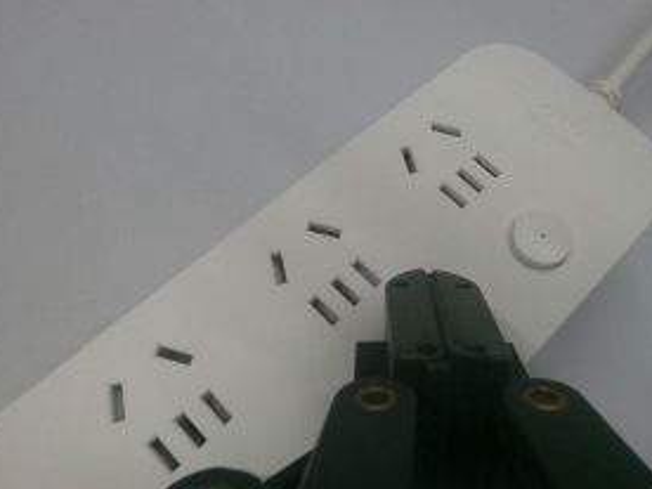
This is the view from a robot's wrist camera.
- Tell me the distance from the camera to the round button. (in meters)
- Approximately 0.119 meters
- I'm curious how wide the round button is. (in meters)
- Approximately 0.014 meters
